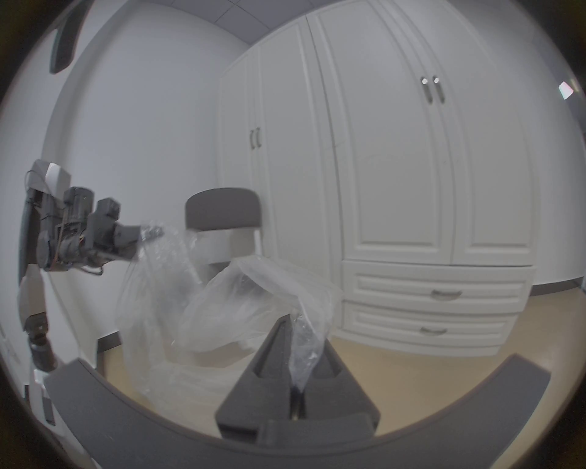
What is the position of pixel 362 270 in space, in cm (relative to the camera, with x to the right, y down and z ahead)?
(26.3, 13.5, 56.8)

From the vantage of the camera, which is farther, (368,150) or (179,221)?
(179,221)

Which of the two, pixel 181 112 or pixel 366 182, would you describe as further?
pixel 181 112

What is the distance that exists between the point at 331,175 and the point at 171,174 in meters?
1.01

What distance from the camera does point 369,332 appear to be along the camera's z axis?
604 millimetres

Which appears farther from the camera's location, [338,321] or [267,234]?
[267,234]

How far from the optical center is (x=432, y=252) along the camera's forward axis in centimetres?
42.0

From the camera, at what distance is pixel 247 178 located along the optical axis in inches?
32.53

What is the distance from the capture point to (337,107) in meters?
0.49

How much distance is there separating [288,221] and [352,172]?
346mm

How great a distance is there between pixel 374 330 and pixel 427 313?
0.24m

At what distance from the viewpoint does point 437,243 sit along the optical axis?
409mm

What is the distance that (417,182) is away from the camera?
0.41m

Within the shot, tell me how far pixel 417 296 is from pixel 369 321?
0.24m

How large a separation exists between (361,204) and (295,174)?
12.04 inches

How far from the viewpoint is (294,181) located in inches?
26.28

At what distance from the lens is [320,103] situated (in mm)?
522

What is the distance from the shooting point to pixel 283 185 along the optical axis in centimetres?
70.6

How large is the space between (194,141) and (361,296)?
1345mm

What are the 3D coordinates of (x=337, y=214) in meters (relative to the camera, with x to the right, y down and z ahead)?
(0.169, -0.081, 0.594)

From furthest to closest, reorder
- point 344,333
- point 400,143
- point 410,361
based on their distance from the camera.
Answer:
point 344,333 > point 410,361 > point 400,143

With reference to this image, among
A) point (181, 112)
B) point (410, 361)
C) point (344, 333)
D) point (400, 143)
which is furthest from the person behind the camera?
point (181, 112)

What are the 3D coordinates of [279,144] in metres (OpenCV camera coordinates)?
(-0.065, -0.419, 0.670)
